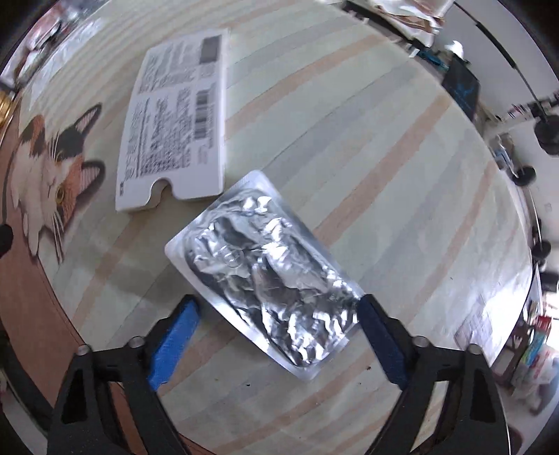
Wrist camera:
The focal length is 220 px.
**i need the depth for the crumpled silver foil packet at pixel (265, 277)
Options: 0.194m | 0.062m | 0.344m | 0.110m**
0.110m

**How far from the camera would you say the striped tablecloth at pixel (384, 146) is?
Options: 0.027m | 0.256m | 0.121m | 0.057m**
0.121m

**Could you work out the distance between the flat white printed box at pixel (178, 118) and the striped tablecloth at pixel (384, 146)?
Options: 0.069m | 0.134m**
0.134m

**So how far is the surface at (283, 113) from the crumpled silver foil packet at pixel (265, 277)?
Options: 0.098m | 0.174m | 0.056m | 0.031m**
0.098m

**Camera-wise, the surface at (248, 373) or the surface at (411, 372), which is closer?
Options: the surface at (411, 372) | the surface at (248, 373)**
the surface at (411, 372)

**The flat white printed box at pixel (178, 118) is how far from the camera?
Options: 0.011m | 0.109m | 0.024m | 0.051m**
0.109m

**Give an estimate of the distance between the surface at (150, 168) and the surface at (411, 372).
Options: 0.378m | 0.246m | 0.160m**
0.160m

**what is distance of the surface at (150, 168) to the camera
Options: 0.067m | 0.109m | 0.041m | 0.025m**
0.109m

